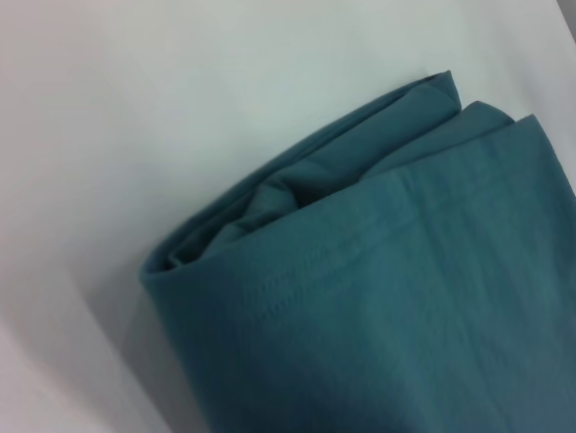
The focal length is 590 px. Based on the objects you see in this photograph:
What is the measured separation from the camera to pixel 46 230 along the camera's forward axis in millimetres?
164

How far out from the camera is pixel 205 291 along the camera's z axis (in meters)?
0.161

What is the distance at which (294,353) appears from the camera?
0.163 meters

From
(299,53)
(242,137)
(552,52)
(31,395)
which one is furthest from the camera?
(552,52)

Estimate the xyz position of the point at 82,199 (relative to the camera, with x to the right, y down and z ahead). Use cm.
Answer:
(-6.0, -0.5, 17.4)

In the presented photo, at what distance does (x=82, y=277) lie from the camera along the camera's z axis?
0.167 meters

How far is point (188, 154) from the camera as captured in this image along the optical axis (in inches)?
8.17

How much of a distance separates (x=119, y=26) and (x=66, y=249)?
0.271 feet

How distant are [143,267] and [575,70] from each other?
537 millimetres

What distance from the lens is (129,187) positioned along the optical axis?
18.7 centimetres

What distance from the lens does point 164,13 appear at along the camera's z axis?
0.724 feet

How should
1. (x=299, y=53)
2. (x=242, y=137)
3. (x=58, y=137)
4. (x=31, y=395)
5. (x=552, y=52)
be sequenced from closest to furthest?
1. (x=31, y=395)
2. (x=58, y=137)
3. (x=242, y=137)
4. (x=299, y=53)
5. (x=552, y=52)

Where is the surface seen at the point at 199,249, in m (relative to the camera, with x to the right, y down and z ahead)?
(-0.029, 0.011, 0.192)

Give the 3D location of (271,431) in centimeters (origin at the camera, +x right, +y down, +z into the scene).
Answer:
(-0.5, 6.0, 16.5)

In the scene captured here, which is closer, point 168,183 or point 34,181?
point 34,181

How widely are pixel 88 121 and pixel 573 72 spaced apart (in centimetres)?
52.1

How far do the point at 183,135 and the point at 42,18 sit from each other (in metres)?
0.056

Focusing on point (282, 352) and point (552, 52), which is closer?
point (282, 352)

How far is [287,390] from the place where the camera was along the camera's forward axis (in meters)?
0.163

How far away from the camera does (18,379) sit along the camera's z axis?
0.484 feet

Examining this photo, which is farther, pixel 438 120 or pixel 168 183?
pixel 438 120

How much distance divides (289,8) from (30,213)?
0.166 meters

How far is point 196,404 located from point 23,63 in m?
0.112
